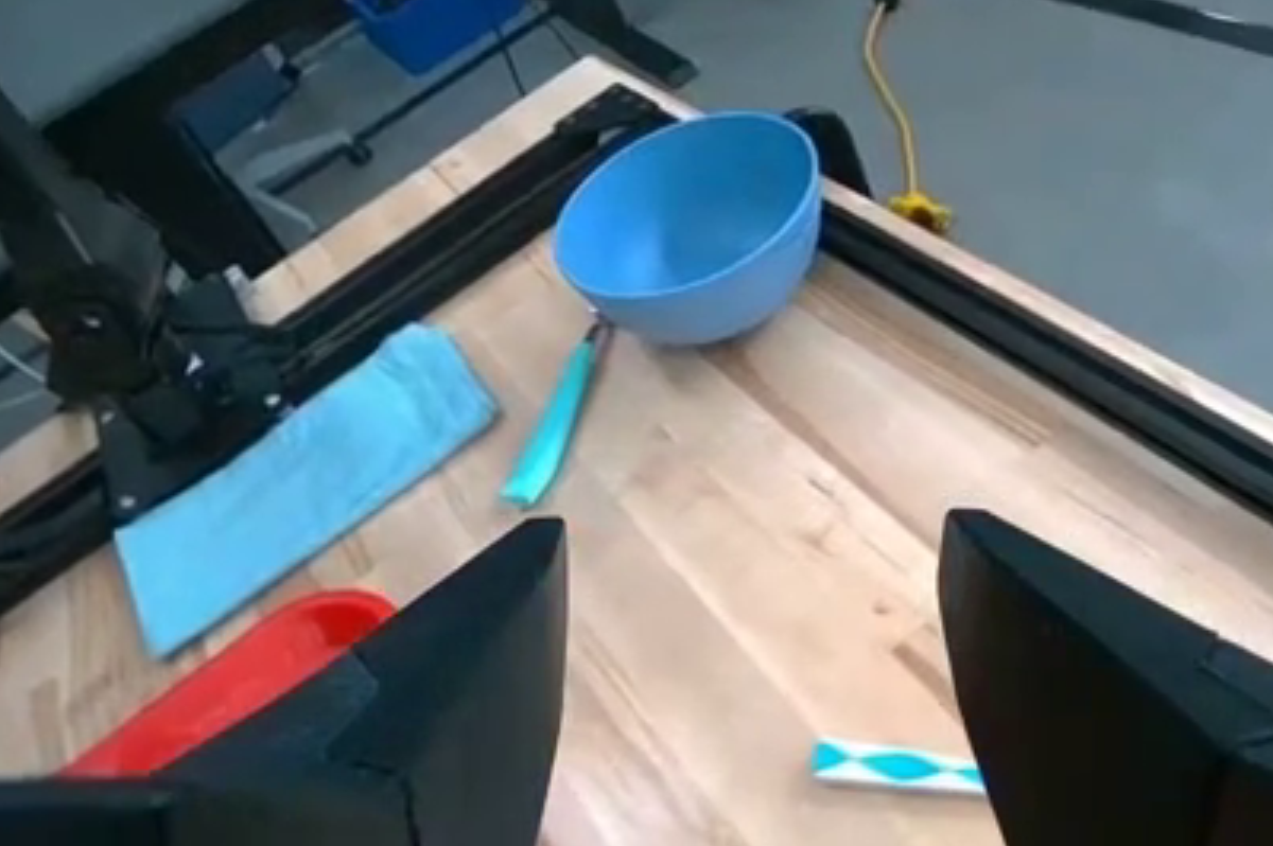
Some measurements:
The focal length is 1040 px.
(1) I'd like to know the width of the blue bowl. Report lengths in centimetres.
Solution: 14.2 cm.
